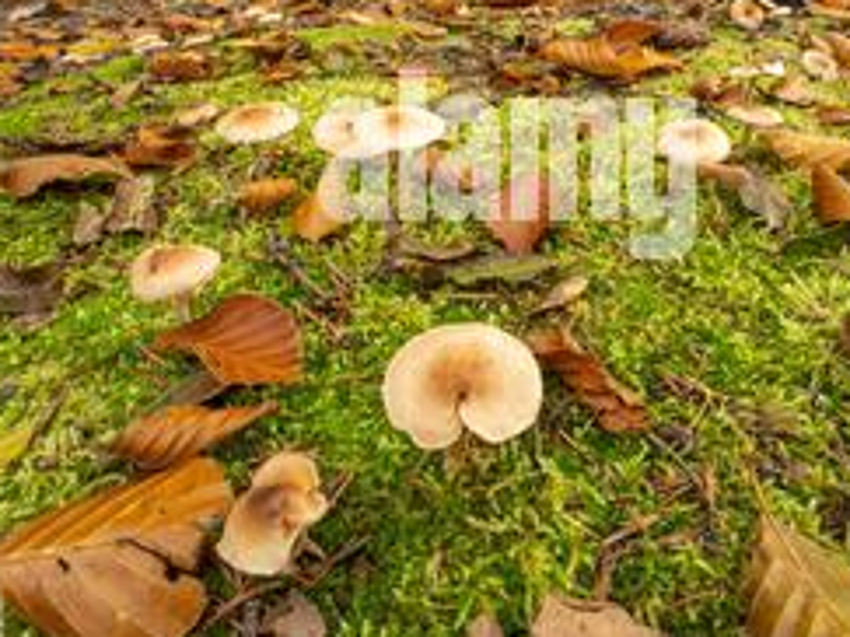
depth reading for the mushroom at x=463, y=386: 23.0 cm
